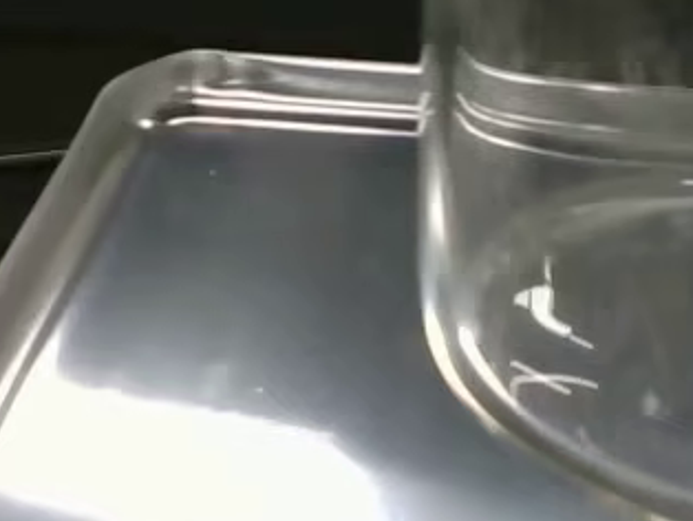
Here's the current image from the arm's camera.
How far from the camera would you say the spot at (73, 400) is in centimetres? 27.2
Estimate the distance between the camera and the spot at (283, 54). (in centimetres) 36.4
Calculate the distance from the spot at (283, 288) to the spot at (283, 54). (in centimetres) 9.5
